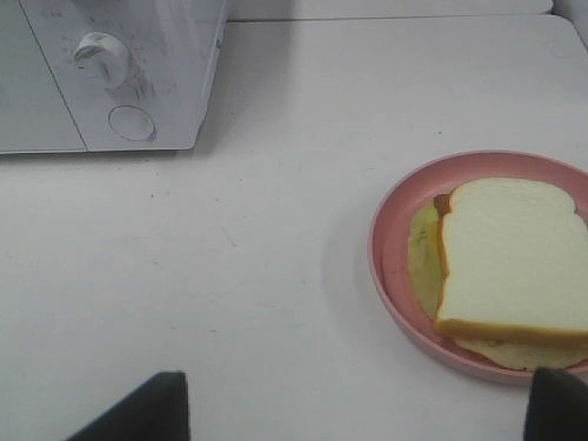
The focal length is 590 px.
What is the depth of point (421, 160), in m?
0.532
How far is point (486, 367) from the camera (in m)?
0.364
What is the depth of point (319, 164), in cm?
52.9
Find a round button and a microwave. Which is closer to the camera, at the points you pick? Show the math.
Round button: pixel (131, 122), depth ~ 49.2 cm
Microwave: pixel (84, 75), depth ~ 43.9 cm
Comparison: 43.9 < 49.2
Closer: microwave
